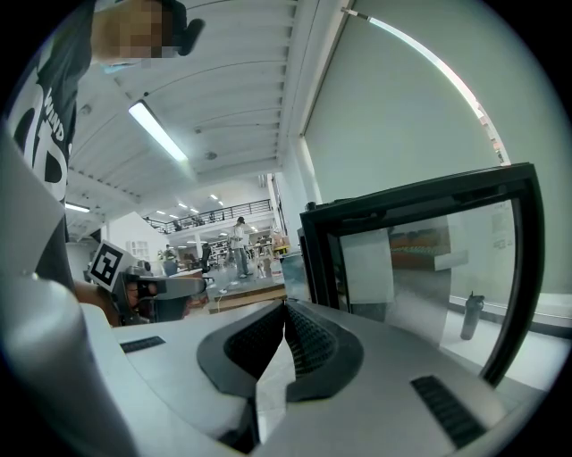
(1) Find the depth of the spot at pixel 399,180. (in metres)
Solution: 0.69 metres.
(2) So which is further, the spot at pixel 269,133 or the spot at pixel 232,128?
Solution: The spot at pixel 269,133.
(3) Which of the spot at pixel 224,137 and the spot at pixel 249,165 is the camera farther from?
Solution: The spot at pixel 249,165.
(4) What's the camera depth reading for the spot at pixel 259,133, in metres?
Solution: 2.13 metres.
(5) What is the distance between the spot at pixel 269,133 and the spot at pixel 249,165, measured point to point, in metres?
Solution: 0.97 metres.
